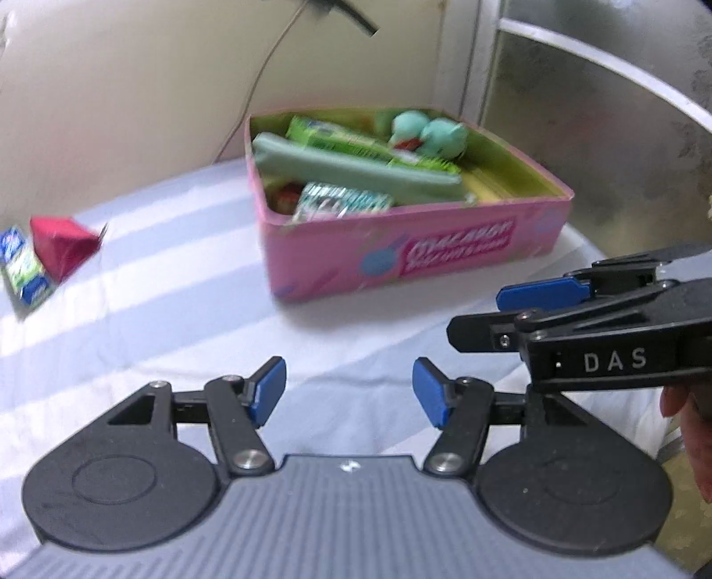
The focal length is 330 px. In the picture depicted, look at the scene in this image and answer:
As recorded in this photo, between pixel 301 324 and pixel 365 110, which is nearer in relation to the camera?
pixel 301 324

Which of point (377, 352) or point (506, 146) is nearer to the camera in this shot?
point (377, 352)

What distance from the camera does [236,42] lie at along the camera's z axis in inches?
13.28

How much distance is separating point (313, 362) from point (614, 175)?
51.9 cm

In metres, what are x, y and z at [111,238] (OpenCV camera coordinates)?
(-0.272, -0.057, 0.309)

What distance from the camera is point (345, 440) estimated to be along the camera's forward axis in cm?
18.5

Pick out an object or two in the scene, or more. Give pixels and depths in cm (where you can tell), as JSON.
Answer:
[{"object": "striped bed cloth", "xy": [156, 312], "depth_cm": 24.1}, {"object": "long green pouch", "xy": [356, 171], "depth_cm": 28.0}, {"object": "silvery packet", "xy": [343, 202], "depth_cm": 27.3}, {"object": "pink box", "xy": [401, 254], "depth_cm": 24.2}, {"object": "red pouch", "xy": [62, 246]}, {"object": "teal plush toy", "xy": [429, 131], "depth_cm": 40.8}]

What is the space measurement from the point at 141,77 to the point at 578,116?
640 millimetres

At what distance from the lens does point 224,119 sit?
0.406 m

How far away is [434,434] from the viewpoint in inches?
7.46

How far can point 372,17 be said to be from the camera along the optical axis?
0.401 m

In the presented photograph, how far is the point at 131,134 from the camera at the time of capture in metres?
0.341

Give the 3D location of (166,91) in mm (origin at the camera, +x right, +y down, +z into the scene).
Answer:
(-240, -258, 332)

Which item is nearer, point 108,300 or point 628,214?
point 108,300

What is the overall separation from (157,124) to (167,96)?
0.138 feet

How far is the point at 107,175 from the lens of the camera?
0.353m

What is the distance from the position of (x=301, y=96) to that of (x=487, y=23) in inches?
14.88

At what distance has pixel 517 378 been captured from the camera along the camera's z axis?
219 mm
